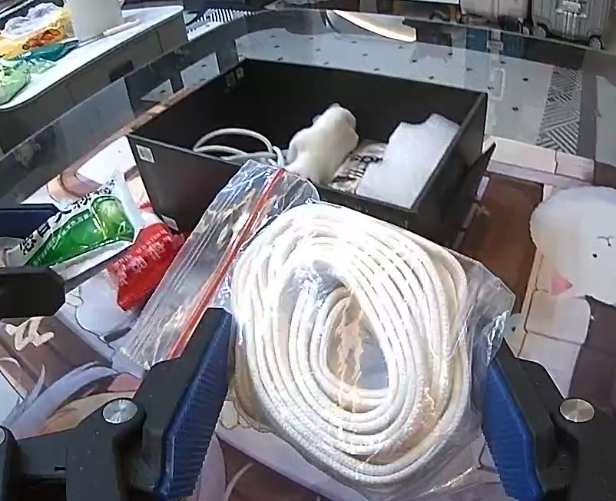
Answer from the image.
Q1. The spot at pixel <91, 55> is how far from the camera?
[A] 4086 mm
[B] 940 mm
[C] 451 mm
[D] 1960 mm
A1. B

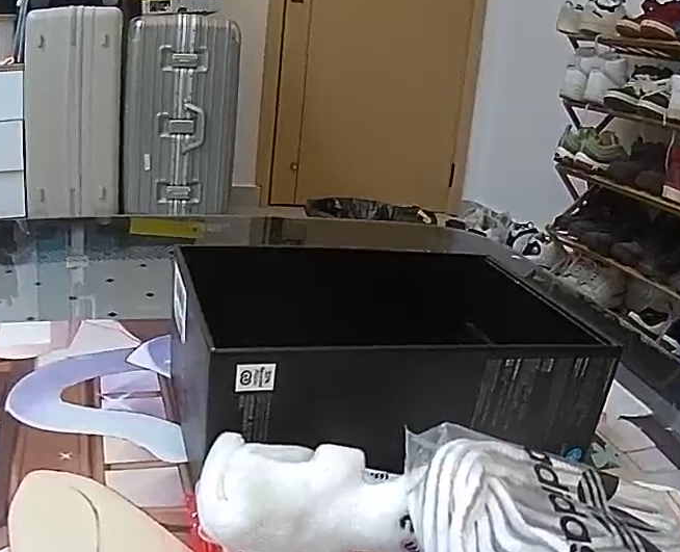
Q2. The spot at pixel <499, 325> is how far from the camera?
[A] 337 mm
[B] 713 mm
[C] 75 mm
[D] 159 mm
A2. A

